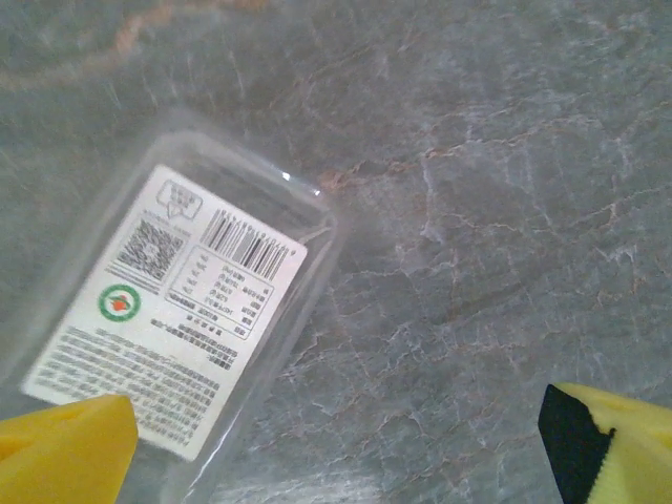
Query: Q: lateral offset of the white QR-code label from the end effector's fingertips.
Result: left 77 mm
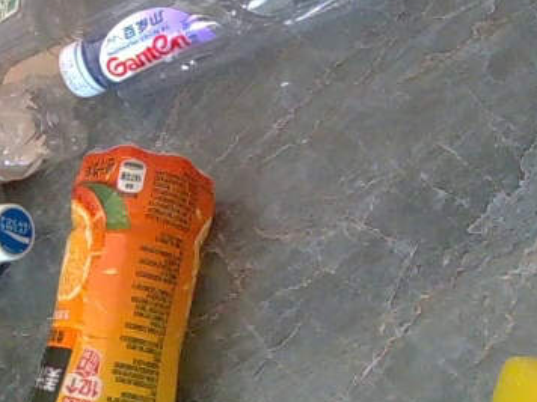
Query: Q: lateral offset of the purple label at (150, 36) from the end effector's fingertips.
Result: left 24 mm
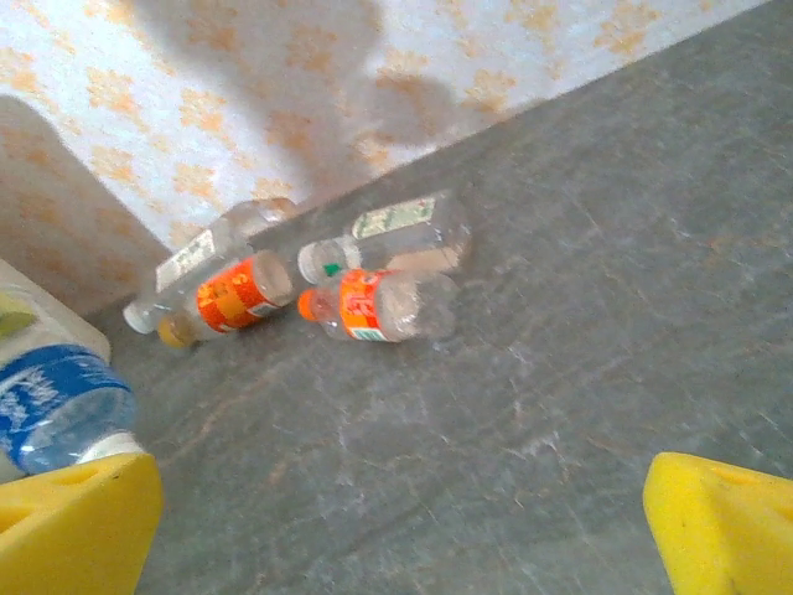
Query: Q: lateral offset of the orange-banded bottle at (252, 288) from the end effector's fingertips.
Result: left 143 mm
